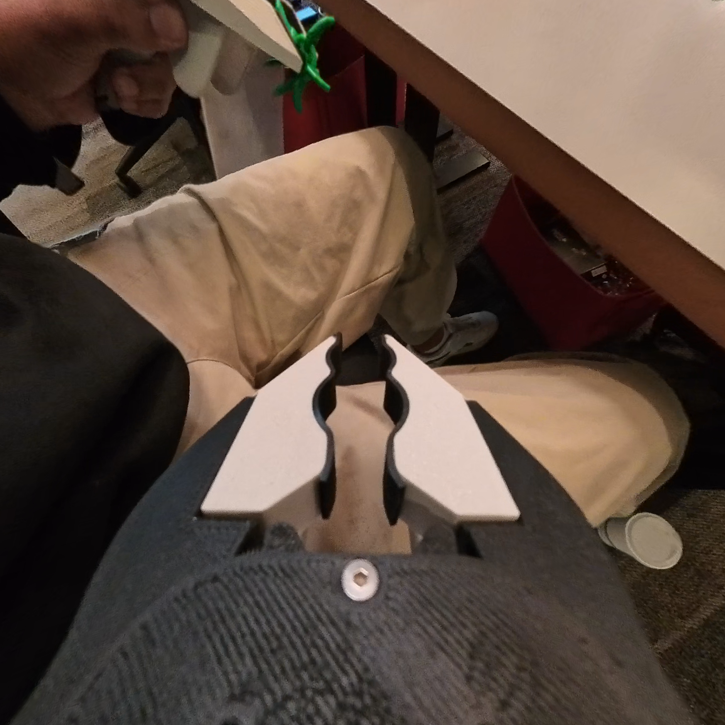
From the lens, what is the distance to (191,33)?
16.5 centimetres

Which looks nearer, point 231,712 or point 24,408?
point 231,712

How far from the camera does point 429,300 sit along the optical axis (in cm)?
46.8

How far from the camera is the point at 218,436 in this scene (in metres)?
0.08

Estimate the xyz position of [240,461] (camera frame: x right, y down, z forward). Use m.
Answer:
(-0.029, 0.023, 0.074)

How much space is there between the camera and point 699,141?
7.29 inches

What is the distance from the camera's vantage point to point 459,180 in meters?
1.06

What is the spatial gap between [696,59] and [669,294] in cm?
17.2

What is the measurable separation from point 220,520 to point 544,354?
269 mm

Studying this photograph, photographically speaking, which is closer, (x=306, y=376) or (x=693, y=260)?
(x=306, y=376)

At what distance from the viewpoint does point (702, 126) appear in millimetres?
189

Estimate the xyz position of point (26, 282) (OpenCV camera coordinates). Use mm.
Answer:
(-157, -38, 145)

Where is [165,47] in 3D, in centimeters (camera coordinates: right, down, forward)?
(-10.7, -17.0, 16.8)

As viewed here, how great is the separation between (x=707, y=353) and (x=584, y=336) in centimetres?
20.0

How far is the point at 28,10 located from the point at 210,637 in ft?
0.93

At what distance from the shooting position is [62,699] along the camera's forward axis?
0.04 metres

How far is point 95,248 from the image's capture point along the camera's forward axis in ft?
0.81

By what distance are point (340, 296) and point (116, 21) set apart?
209 mm

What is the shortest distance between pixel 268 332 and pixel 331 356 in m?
0.18

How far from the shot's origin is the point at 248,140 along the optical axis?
76.4 cm

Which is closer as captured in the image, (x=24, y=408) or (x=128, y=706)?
(x=128, y=706)

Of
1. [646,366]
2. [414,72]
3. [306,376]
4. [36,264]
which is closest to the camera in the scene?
[306,376]

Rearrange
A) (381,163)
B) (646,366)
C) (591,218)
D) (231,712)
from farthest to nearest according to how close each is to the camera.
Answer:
(381,163) > (646,366) > (591,218) > (231,712)
